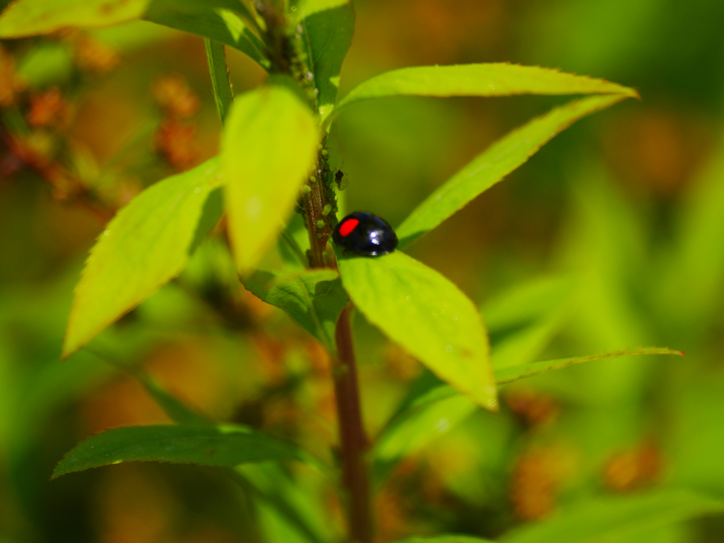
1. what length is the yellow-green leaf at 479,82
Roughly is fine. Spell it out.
Twenty-two millimetres.
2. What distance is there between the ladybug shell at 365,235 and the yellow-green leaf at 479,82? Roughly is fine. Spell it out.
Sixteen millimetres.
